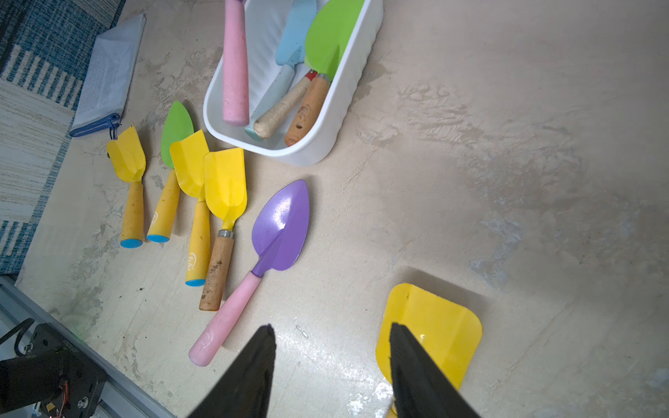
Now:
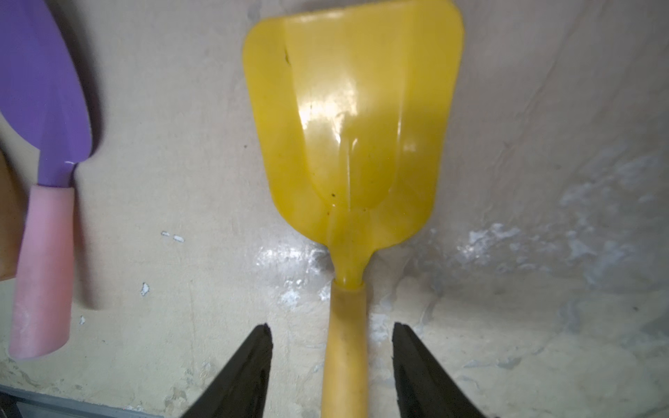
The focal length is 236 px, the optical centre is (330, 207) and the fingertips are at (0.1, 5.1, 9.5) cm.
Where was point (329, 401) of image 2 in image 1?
out of view
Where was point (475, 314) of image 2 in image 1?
out of view
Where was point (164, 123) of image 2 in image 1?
[329, 276]
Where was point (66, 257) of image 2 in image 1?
[239, 313]
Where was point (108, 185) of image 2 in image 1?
[280, 286]
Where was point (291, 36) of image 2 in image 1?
[412, 291]
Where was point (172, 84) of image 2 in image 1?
[342, 264]
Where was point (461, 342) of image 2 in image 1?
out of view
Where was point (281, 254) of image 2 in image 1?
[362, 375]
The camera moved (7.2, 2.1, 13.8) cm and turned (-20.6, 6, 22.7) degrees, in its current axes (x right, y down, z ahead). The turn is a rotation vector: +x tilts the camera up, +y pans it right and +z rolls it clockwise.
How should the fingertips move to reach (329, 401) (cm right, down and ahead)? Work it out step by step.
Same point in image 1: out of view, so can't triangulate
Depth by eye ~ 10.9 cm
Right of the camera ~ 0.0 cm
Down from the camera ~ 8.4 cm
From the fingertips = (right, down, depth) - fingertips = (0.0, 8.4, 10.9) - (0.1, 5.1, 9.5) = (-0.1, 3.3, 1.4) cm
Would closing now pinch that exact spot? no
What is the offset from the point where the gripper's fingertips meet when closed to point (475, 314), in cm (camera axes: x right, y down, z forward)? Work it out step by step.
Same point in image 1: out of view, so can't triangulate
Depth by eye ~ 11.2 cm
Right of the camera ~ 6.9 cm
Down from the camera ~ 4.8 cm
From the fingertips = (right, down, depth) - fingertips = (6.9, 4.8, 11.2) - (0.1, 5.1, 9.5) = (6.8, -0.3, 1.7) cm
Would closing now pinch that exact spot? no
